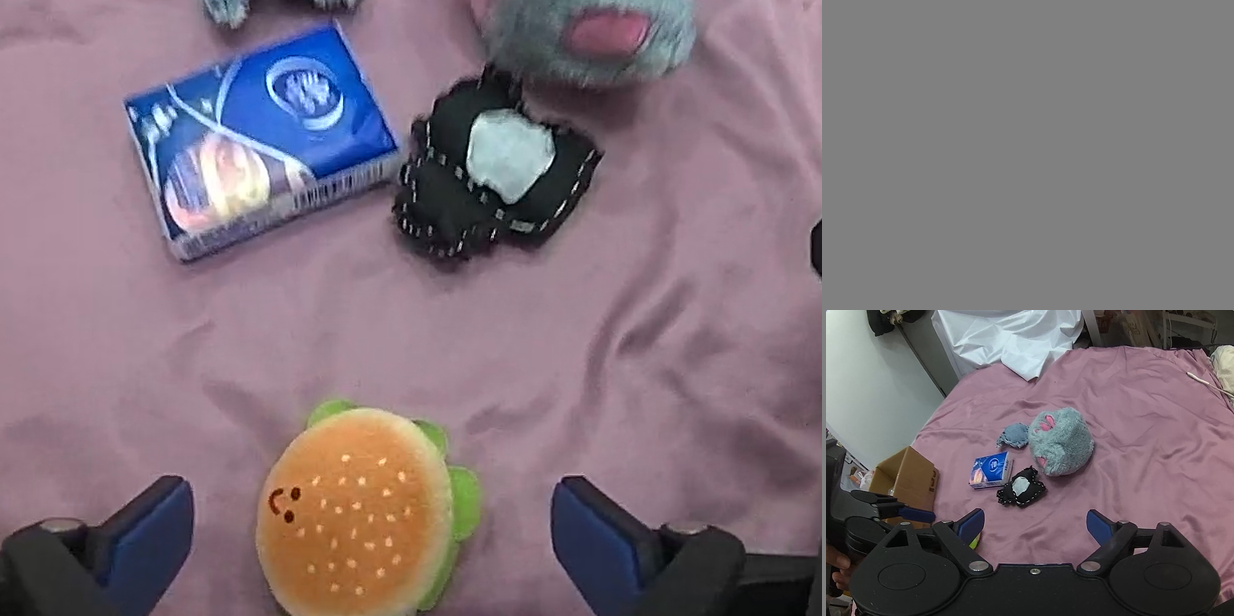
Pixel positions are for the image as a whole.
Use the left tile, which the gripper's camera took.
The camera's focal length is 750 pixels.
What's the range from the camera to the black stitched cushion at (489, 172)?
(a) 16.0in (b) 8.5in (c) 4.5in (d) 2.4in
(b)
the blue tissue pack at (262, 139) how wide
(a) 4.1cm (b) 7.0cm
(b)
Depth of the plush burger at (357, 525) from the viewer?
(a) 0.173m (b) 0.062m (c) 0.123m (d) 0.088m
(a)
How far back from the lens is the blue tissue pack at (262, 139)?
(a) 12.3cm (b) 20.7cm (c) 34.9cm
(b)
